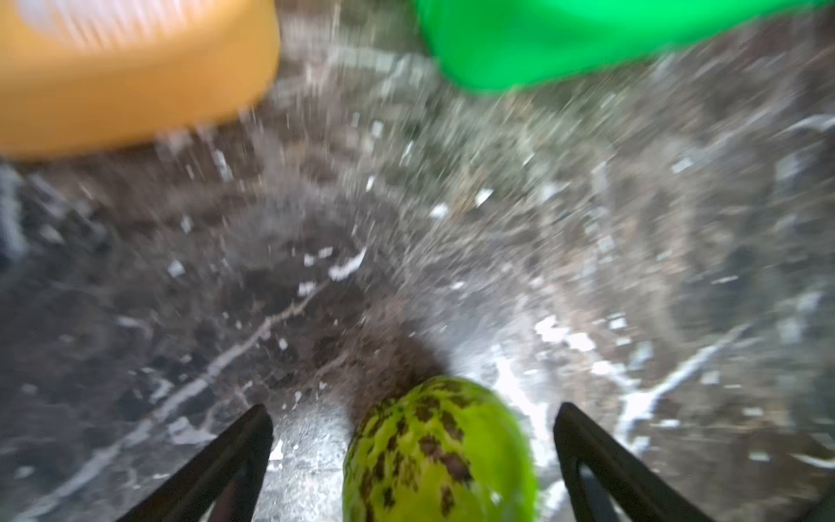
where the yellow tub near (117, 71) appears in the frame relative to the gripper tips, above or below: Above
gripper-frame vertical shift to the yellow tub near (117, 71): Up by 9.4 cm
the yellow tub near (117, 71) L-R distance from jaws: Left by 8.8 cm
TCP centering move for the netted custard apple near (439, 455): Right by 0.9 cm / down by 0.8 cm
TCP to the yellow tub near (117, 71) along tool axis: 3.9 cm
